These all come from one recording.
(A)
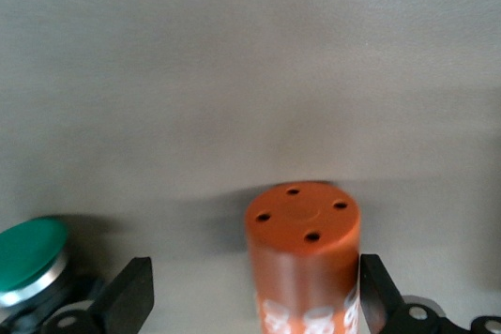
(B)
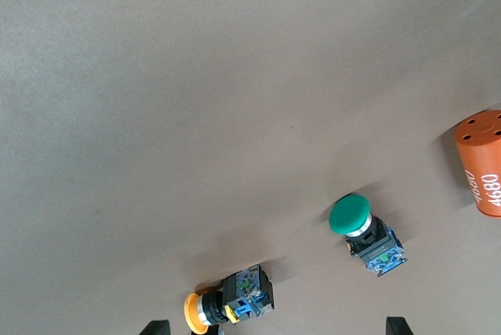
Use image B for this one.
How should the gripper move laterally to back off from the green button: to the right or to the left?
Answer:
Left.
